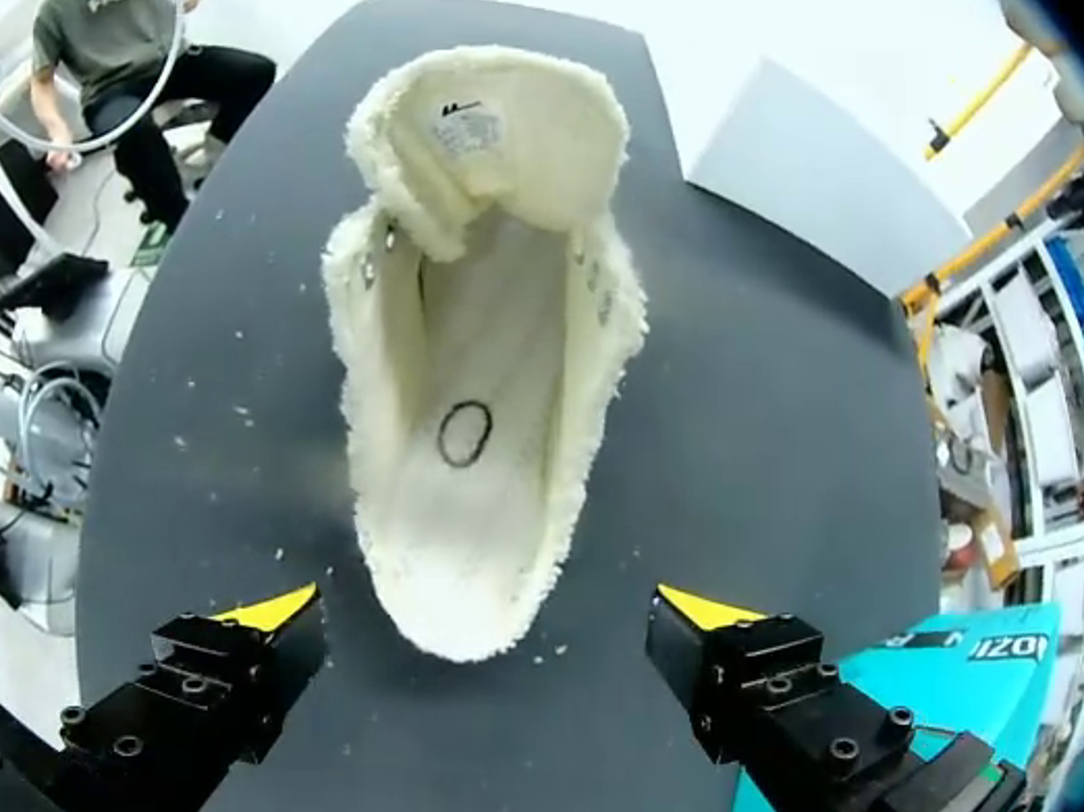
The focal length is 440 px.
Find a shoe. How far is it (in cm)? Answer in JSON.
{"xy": [486, 304], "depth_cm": 21.7}
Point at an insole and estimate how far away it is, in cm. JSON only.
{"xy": [464, 522], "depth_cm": 18.3}
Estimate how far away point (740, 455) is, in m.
0.224
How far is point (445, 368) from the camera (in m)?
0.203
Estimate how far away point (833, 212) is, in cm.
25.2
